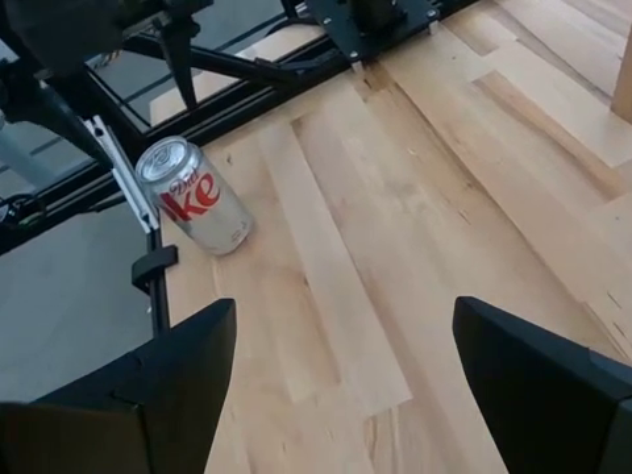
Could you estimate how far the silver Diet Coke can is from the fingertips of the gripper?
[A] 30 centimeters
[B] 17 centimeters
[C] 54 centimeters
[D] 10 centimeters
-> [A] 30 centimeters
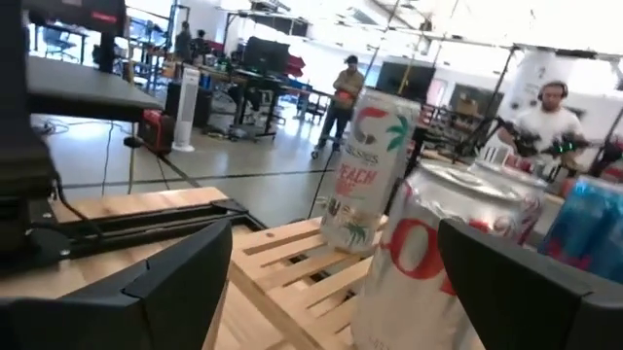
Could you estimate how far the silver can seen at (504,176) is from the fingertips of the gripper?
[A] 10 centimeters
[B] 34 centimeters
[C] 19 centimeters
[D] 63 centimeters
-> [C] 19 centimeters
